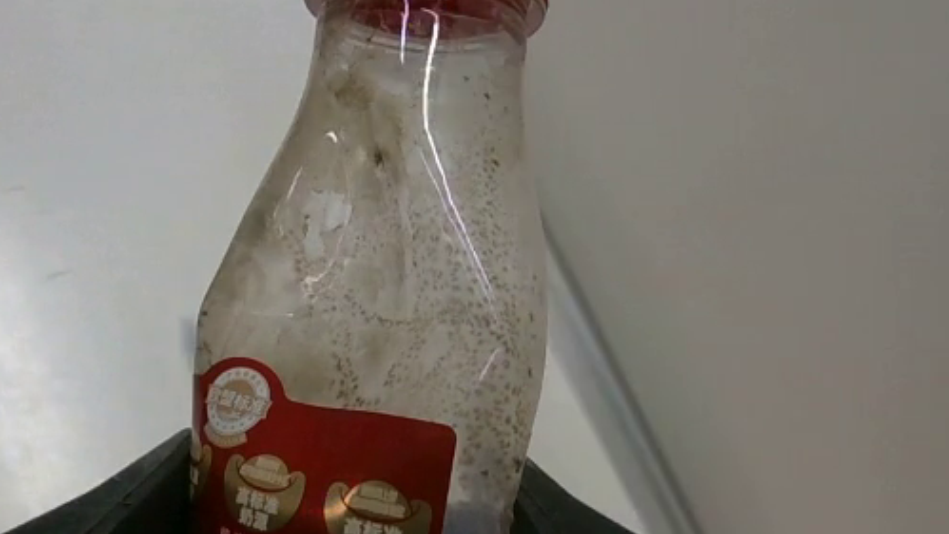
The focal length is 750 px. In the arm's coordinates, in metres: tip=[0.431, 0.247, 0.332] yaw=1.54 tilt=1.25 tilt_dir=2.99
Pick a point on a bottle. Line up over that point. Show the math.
Bottle: pixel (371, 337)
Going straight down, the gripper lands at: (339, 447)
Error right in the image ~ -0.012 m (measured in the arm's xy plane; from this camera angle, the point appears right of the landing spot)
Error up in the image ~ 0.003 m
Image right, in the arm's axes = (cos(yaw), sin(yaw)) = (cos(1.54), sin(1.54)) = (0.031, 1.000)
Image up, in the arm's axes = (-sin(yaw), cos(yaw)) = (-1.000, 0.031)
Move = error right * image right + error up * image up = -0.012 * (0.031, 1.000) + 0.003 * (-1.000, 0.031) = (-0.003, -0.012) m
New position = tip + move = (0.431, 0.247) + (-0.003, -0.012) = (0.428, 0.235) m
Length of the move = sqrt((-0.003)**2 + (-0.012)**2) = 0.012 m
Lined up to begin with (within 0.02 m)? 0.012 < 0.02, so yes
